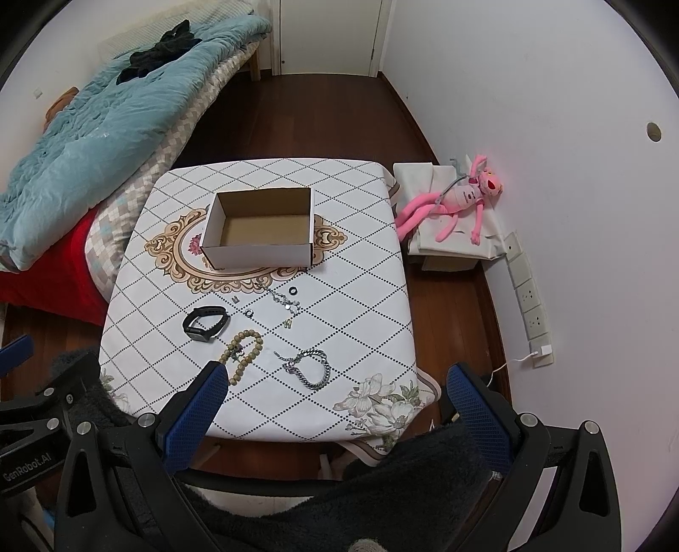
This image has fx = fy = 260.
From the camera, how far is point (x=319, y=280) (mm)? A rough figure will do. ~432 mm
What's the z-distance of point (x=268, y=482) from the camera (mm)? A rough figure will do. ~329 mm
Of the two, point (x=134, y=412) and point (x=191, y=239), which one is farther back? Point (x=191, y=239)
Please tell me the depth of point (x=431, y=394) as seen from the camera. Measure in mm. A rough figure will do. ~420 mm
Could you estimate how far point (x=486, y=180) is from the camera (mm)? A rough figure will do. ~701 mm
What's the z-distance of point (x=229, y=361) from the camera (mm)? A rough figure will do. ~363 mm
